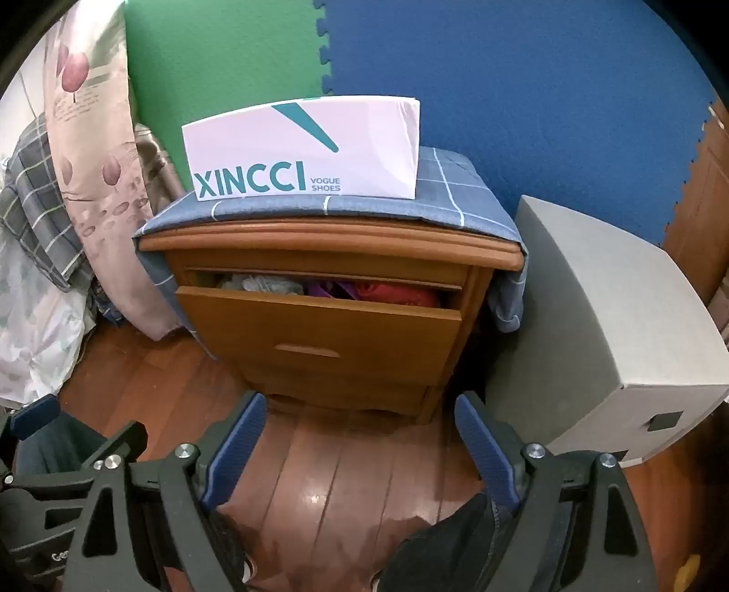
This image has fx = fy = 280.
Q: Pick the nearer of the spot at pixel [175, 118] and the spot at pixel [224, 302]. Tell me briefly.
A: The spot at pixel [224, 302] is the nearer one.
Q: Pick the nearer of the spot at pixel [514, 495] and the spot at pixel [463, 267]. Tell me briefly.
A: The spot at pixel [514, 495] is the nearer one.
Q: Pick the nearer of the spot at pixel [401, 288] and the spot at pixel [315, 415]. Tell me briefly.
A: The spot at pixel [401, 288] is the nearer one.
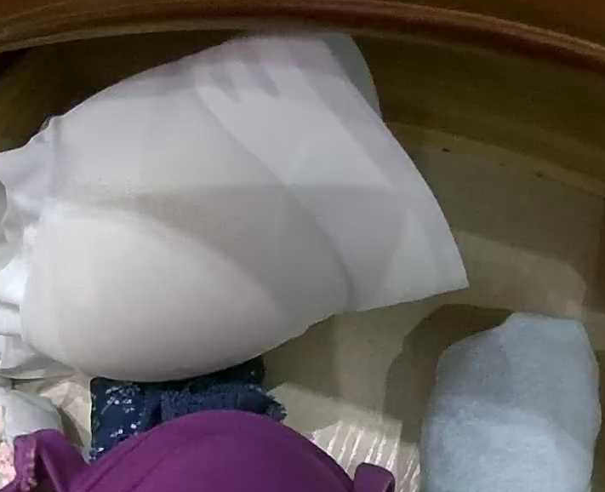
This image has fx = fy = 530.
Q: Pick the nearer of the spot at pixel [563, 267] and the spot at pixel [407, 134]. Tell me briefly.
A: The spot at pixel [563, 267] is the nearer one.
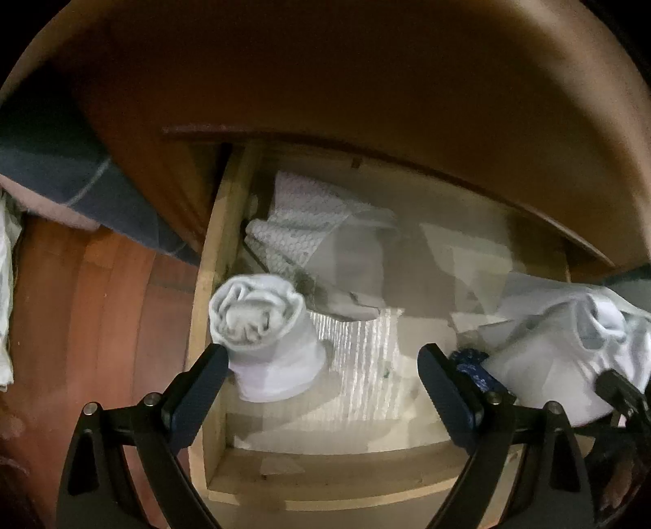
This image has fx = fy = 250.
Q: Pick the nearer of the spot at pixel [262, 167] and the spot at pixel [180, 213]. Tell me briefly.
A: The spot at pixel [180, 213] is the nearer one.
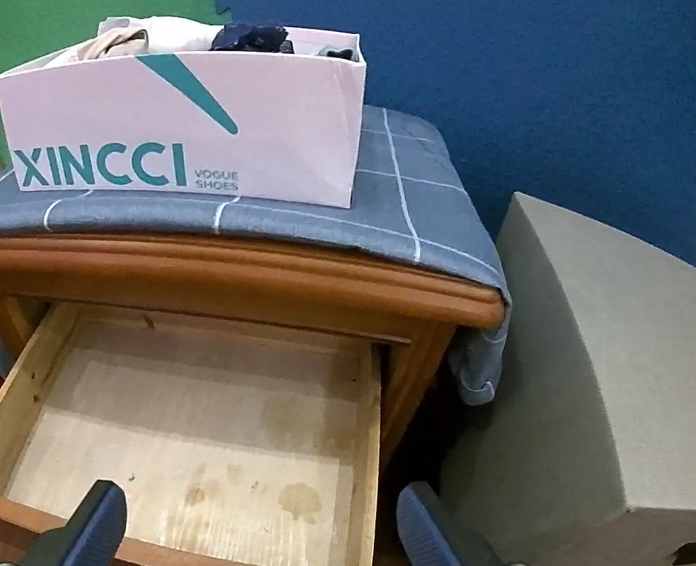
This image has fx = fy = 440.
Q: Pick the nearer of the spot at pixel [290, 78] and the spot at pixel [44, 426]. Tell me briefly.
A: The spot at pixel [290, 78] is the nearer one.
